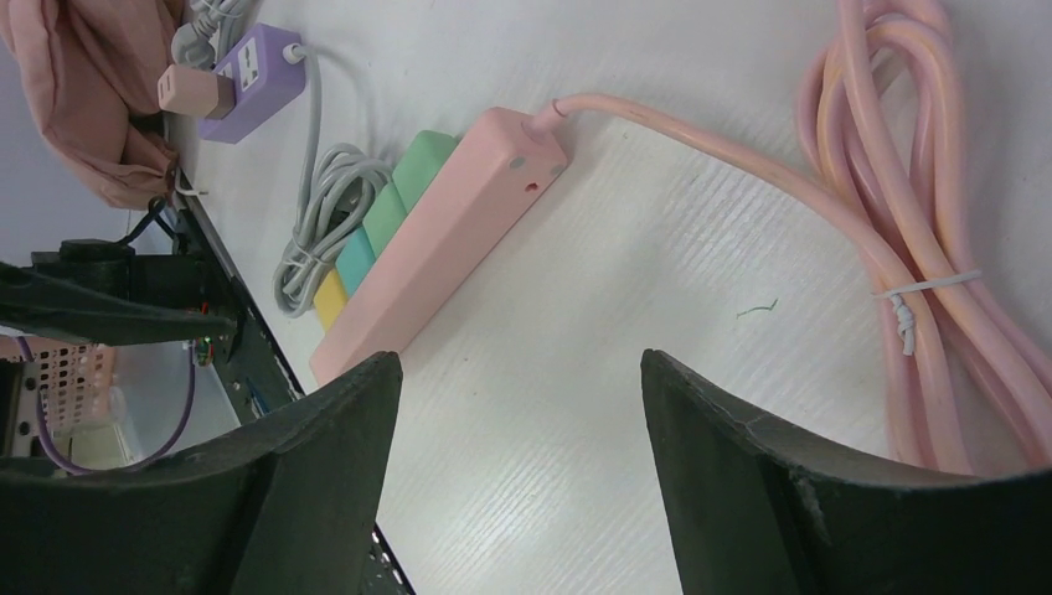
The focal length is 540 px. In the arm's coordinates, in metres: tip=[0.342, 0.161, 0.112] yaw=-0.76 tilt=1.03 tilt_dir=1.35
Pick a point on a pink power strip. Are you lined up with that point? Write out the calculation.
Pink power strip: pixel (501, 167)
Spot straight below the gripper: (678, 326)
Gap right in the image ≈ -0.065 m
Gap up in the image ≈ 0.069 m
Image right, in the arm's axes = (cos(yaw), sin(yaw)) = (cos(-0.76), sin(-0.76)) = (0.725, -0.689)
Image up, in the arm's axes = (-sin(yaw), cos(yaw)) = (0.689, 0.725)
Move = gap right × image right + gap up × image up = -0.065 × (0.725, -0.689) + 0.069 × (0.689, 0.725) = (0.000, 0.095) m
Goal = tip + move = (0.342, 0.161) + (0.000, 0.095) = (0.342, 0.256) m
Distance to move = √(0.000² + 0.095²) = 0.095 m
Lined up (within 0.02 m)? 0.095 ≥ 0.02, so no
